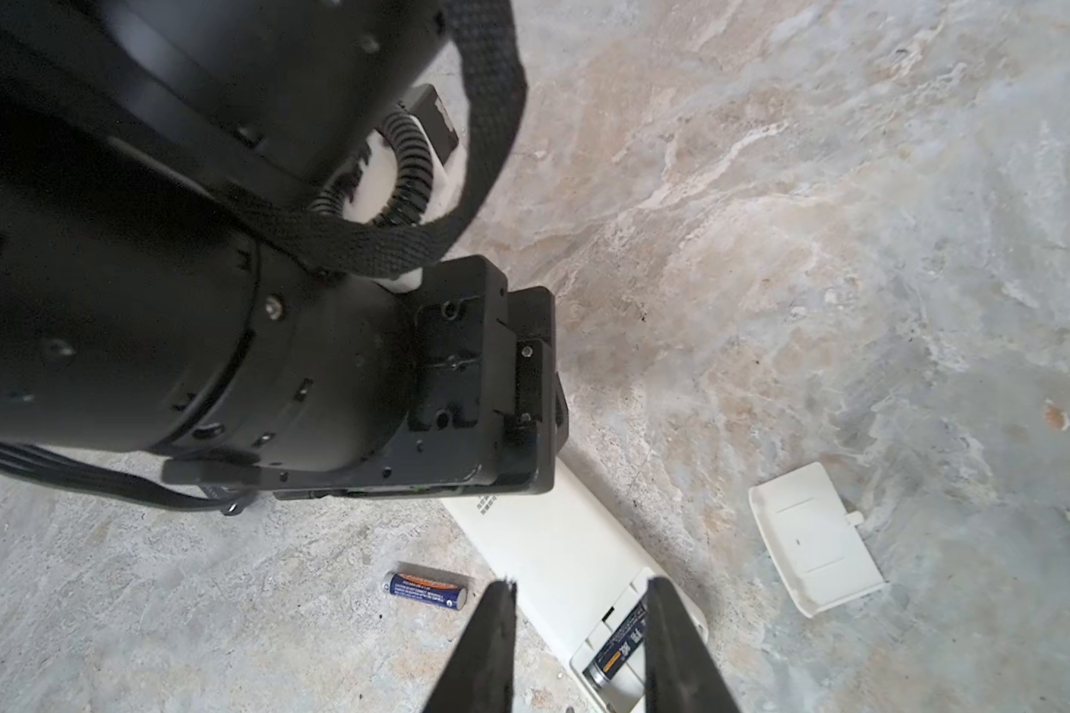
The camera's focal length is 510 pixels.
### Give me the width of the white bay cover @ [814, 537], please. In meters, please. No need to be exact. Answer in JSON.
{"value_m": 0.04}

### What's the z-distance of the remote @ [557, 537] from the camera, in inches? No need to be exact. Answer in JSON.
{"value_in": 9}

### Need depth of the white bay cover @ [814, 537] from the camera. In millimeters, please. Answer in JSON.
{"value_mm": 214}

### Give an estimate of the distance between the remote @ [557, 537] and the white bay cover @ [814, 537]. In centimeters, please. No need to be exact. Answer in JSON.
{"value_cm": 11}

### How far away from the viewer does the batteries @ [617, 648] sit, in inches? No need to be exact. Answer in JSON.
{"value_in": 8}

